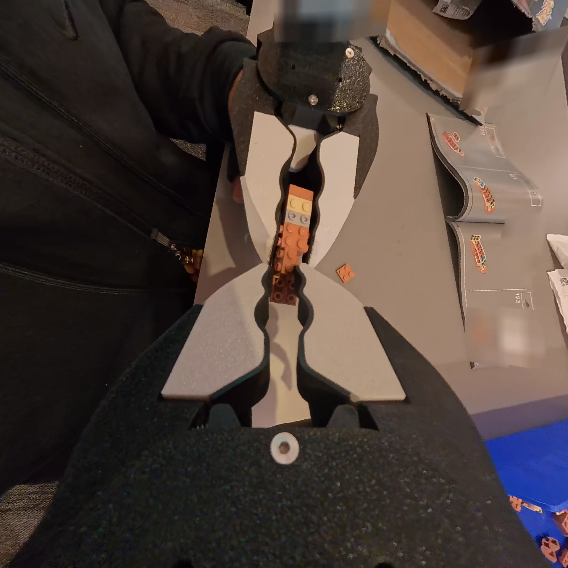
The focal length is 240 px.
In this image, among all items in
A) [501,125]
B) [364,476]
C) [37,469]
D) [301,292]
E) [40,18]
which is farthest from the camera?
[501,125]

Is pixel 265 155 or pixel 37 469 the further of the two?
pixel 37 469

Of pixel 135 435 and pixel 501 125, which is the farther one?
pixel 501 125

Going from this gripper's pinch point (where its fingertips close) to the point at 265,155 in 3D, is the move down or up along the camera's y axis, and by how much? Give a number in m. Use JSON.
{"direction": "up", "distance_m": 0.068}

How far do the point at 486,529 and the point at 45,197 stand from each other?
7.53 inches

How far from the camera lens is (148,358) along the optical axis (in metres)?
0.072

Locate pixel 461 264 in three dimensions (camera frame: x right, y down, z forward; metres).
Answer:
(0.223, -0.025, 0.300)

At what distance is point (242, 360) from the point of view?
0.239 ft

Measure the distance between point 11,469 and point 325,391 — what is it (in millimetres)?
205

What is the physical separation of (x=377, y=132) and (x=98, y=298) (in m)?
0.211

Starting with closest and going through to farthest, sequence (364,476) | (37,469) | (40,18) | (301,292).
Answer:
(364,476)
(301,292)
(40,18)
(37,469)

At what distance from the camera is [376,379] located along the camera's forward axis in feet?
0.223

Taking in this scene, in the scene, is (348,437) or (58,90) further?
(58,90)

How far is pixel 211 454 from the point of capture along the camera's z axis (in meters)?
0.048

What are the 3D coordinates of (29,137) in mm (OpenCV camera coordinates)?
(-123, -71, 115)

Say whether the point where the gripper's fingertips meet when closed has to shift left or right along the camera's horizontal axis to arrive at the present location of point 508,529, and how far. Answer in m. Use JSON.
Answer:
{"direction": "right", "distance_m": 0.041}

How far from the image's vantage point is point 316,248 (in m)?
0.148

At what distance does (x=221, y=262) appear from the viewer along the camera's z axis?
9.48 inches

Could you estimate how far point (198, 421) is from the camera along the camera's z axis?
0.197ft

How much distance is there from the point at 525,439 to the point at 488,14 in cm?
65.5

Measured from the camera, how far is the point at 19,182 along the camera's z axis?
0.110 meters

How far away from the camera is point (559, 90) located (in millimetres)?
432

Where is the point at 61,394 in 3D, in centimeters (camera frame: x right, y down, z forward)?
(-13.7, 6.8, 14.7)

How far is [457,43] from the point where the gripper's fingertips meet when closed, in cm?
52.3

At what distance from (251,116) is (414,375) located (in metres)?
0.158

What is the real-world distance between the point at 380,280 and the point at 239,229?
0.171m

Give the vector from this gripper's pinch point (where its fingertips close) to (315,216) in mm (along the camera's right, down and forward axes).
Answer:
(20, -32, 5)
